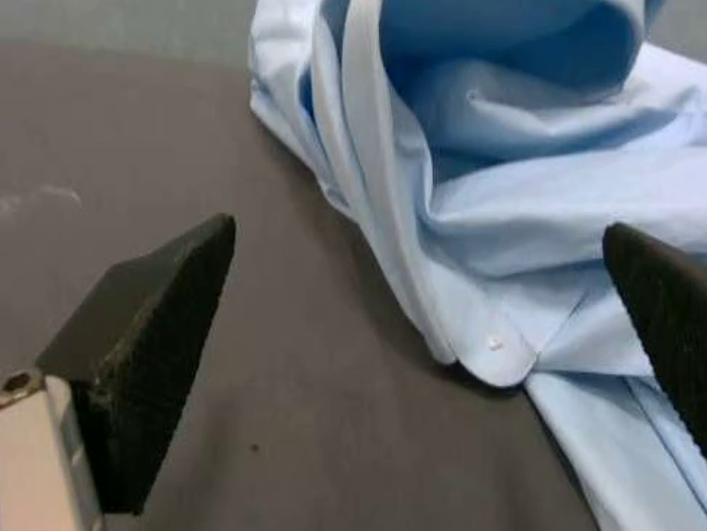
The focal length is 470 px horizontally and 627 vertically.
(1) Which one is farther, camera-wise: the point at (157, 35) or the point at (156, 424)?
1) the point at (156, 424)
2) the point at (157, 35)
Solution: 2) the point at (157, 35)
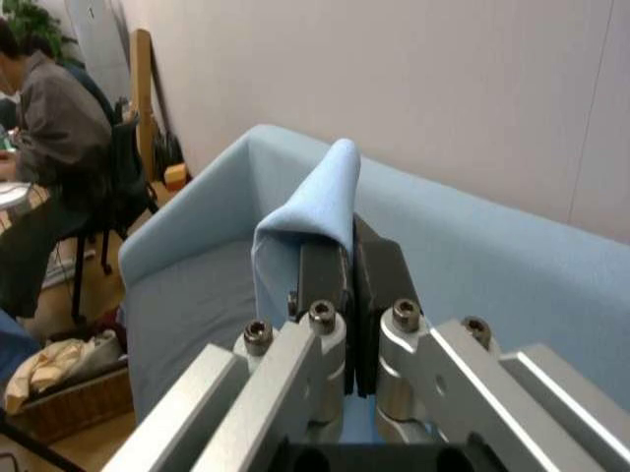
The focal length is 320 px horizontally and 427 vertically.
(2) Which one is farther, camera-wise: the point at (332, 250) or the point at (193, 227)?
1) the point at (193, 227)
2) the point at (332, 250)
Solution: 1) the point at (193, 227)
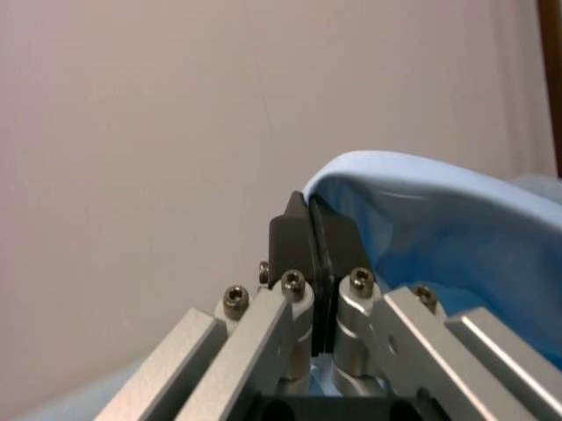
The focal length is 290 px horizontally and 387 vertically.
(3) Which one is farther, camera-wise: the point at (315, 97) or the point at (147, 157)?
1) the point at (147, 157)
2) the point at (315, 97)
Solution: 2) the point at (315, 97)
